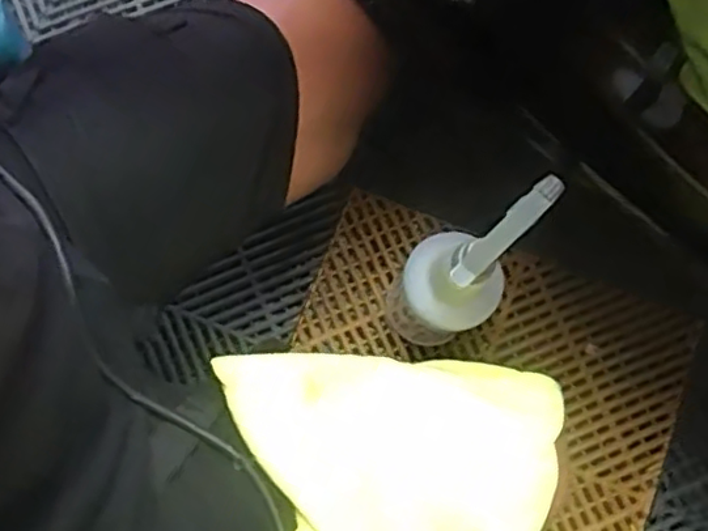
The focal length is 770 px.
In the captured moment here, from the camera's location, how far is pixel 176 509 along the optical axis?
18.04 inches

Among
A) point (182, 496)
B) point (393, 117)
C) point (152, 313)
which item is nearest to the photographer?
point (182, 496)

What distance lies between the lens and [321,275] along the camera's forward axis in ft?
2.702

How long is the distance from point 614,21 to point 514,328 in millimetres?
373

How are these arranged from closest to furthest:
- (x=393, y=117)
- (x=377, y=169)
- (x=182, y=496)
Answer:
(x=182, y=496) → (x=393, y=117) → (x=377, y=169)

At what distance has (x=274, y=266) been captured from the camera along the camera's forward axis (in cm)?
81.9

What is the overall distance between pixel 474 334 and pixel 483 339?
0.011 meters

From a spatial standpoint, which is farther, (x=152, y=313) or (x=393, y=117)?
(x=393, y=117)

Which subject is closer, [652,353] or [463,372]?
[463,372]

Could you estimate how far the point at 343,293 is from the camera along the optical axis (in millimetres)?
820

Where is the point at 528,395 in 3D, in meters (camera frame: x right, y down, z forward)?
(0.127, 0.096, 0.574)

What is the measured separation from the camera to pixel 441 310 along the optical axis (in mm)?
644

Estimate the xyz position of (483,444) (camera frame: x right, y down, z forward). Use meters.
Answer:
(0.086, 0.119, 0.520)

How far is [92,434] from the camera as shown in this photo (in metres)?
0.438

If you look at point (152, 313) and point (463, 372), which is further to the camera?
point (463, 372)

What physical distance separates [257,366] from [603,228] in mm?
299

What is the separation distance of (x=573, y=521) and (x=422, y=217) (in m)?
0.343

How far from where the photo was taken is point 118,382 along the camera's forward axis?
18.88 inches

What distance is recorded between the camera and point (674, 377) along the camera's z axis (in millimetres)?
820

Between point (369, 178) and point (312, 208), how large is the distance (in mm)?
73

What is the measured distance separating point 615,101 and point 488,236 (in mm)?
125

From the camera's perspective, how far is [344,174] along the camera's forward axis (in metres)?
0.840

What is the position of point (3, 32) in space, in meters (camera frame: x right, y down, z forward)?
(-0.358, -0.238, 0.768)
